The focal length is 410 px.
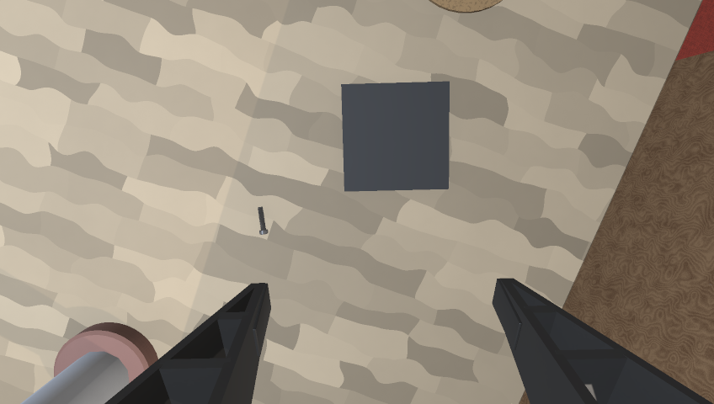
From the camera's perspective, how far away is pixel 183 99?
358mm

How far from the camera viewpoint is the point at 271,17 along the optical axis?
347mm

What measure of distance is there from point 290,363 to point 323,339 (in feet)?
0.131

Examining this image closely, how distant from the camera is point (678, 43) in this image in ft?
1.140

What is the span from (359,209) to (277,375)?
0.180 meters

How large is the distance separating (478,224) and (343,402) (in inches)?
8.51

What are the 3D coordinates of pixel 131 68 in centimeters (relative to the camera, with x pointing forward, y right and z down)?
(35.4, -19.6, -11.6)

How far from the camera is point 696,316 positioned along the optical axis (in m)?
0.585

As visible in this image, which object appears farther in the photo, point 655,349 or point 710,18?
point 710,18

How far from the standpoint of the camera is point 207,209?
1.218 ft

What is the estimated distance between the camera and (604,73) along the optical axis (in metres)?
0.351

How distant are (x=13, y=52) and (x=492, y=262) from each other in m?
0.462

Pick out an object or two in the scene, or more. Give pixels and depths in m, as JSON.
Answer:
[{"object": "tile", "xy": [396, 135], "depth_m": 0.356}, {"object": "bolt", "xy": [262, 221], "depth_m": 0.366}]

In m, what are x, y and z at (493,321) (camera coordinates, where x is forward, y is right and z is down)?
(0.384, 0.129, 0.113)

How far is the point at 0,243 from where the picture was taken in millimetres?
378

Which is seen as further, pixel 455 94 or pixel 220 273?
pixel 220 273

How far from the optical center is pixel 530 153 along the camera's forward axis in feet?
1.186
